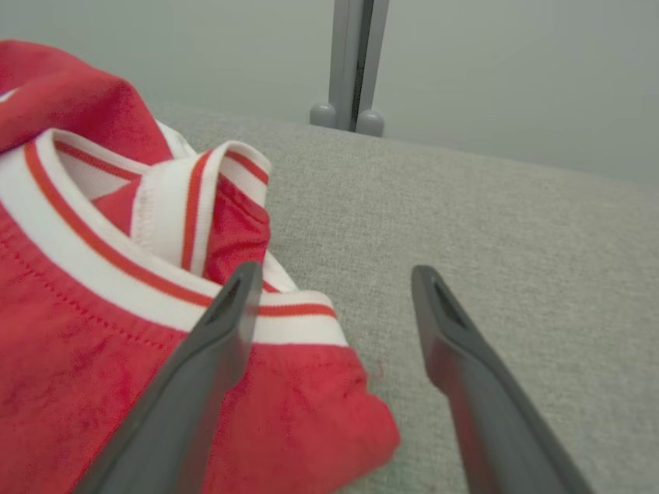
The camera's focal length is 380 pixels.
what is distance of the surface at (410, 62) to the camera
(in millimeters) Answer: 493 mm.
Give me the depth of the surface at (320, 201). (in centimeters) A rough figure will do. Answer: 21 cm.
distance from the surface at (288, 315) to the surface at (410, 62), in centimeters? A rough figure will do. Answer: 48 cm.
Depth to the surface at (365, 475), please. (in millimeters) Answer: 113 mm.
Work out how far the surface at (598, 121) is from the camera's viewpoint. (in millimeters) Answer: 483 mm.
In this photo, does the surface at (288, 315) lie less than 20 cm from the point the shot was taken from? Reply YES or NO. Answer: YES.
